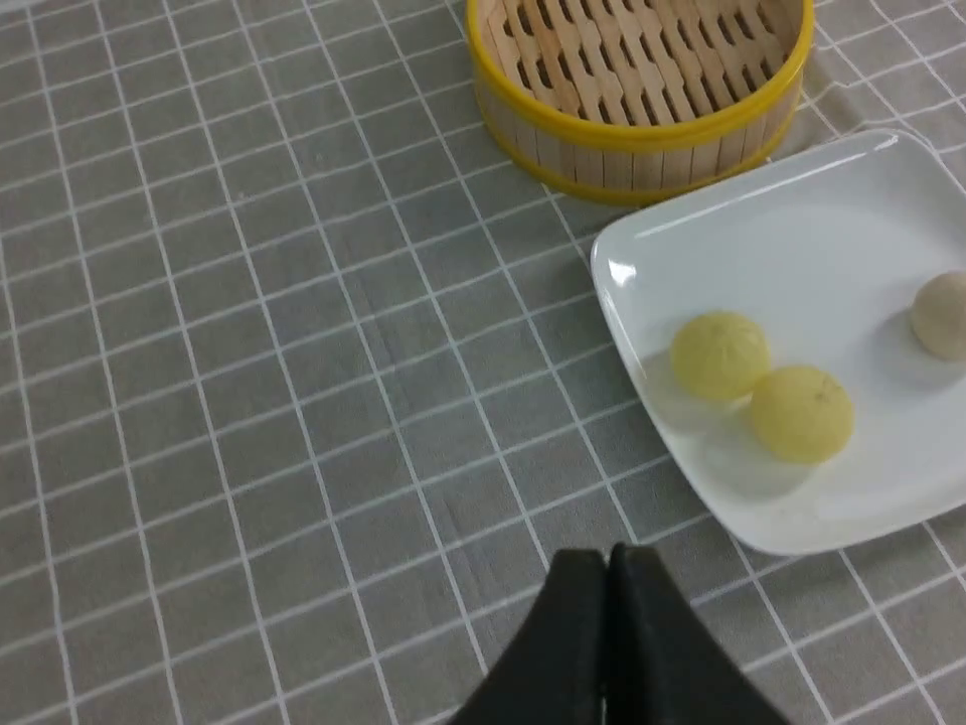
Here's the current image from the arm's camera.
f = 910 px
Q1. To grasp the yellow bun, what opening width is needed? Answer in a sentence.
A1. It's about 5.1 cm across.

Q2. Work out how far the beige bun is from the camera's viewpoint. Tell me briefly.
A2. About 48.4 cm.

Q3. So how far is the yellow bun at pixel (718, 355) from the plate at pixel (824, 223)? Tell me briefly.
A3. About 13.9 cm apart.

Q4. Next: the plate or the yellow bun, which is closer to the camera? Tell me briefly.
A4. The yellow bun.

